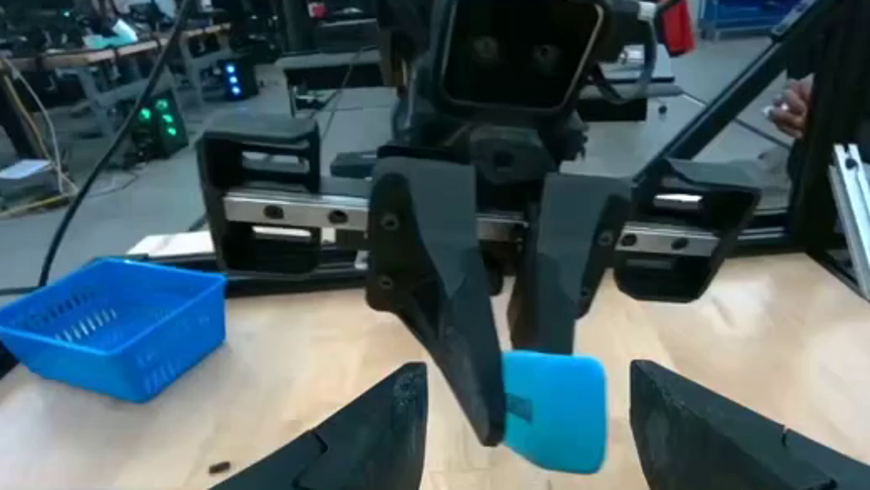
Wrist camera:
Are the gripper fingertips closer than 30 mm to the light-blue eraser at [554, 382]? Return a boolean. true
